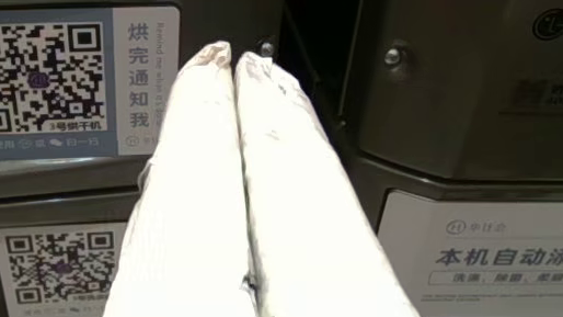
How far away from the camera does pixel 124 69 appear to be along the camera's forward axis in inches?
12.82

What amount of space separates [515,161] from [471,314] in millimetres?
133

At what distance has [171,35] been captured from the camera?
0.320m

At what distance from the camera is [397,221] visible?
43.5cm

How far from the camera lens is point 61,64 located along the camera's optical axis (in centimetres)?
31.6

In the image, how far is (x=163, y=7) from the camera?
310mm

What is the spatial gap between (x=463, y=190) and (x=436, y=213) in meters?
0.021

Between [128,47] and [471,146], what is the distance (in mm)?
188

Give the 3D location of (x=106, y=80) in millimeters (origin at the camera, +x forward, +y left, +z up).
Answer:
(328, 82, 37)

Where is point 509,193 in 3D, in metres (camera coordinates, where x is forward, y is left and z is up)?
(0.424, -0.124, -0.018)

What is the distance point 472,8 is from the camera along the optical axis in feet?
1.131

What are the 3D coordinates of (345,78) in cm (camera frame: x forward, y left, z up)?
(40.8, -3.4, 4.5)

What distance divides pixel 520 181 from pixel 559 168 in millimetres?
20

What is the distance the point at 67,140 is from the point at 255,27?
10.7 centimetres

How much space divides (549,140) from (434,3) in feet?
0.339

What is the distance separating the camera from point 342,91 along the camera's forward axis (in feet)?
1.357

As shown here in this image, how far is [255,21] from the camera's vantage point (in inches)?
13.63

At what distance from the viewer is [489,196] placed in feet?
1.390

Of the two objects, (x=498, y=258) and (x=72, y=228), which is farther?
(x=498, y=258)
